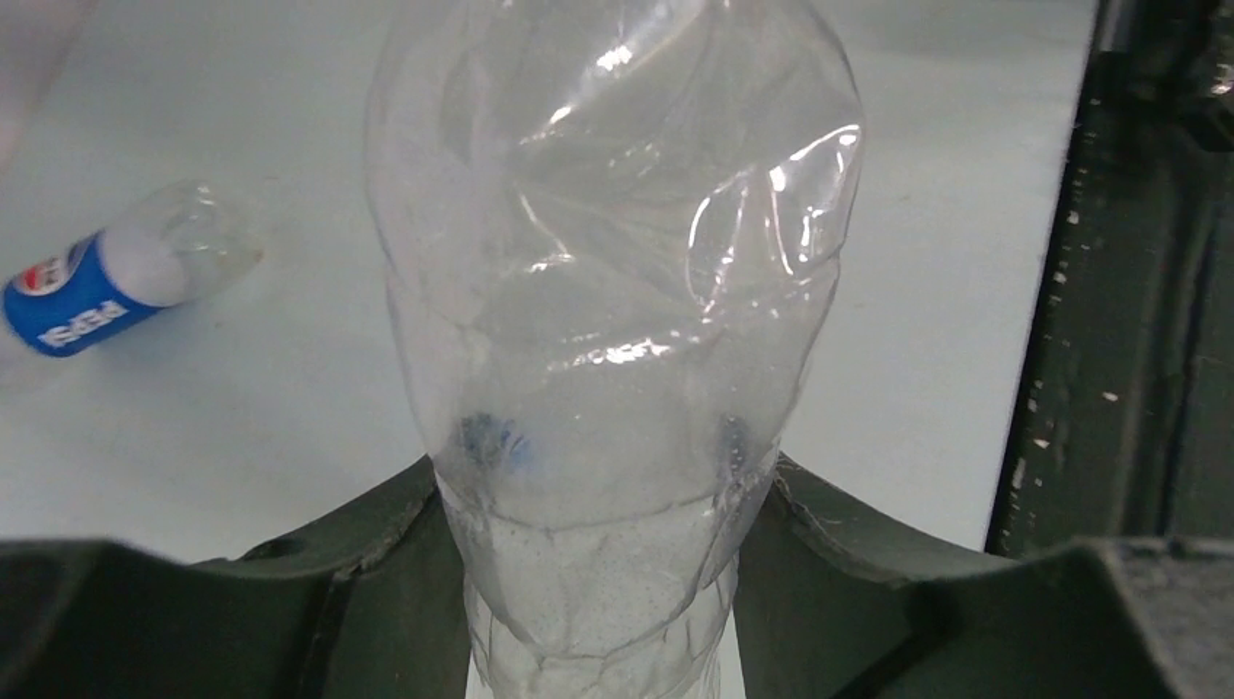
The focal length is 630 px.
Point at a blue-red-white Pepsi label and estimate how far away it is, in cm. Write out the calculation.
Location: (66, 306)
Edges: (53, 257), (97, 341)
Size in the image = sqrt((97 - 53)**2 + (341 - 257)**2) = 95 px
Physical size ~ 5.4 cm
Distance = focal length * physical size / size in the image = 630 * 5.4 / 95 = 35.8 cm
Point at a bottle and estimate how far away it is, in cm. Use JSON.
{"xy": [173, 251], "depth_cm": 36.1}
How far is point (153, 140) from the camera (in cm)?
45.2
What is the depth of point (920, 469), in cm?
30.1
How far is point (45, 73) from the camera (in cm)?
49.3
